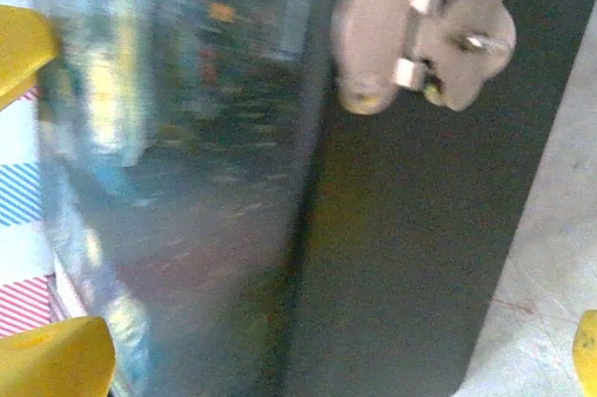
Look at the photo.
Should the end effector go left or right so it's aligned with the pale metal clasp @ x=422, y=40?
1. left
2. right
2
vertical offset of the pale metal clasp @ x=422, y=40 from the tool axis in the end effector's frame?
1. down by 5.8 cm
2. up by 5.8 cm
2
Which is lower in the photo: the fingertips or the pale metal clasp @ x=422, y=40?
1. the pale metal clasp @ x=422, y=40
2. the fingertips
2
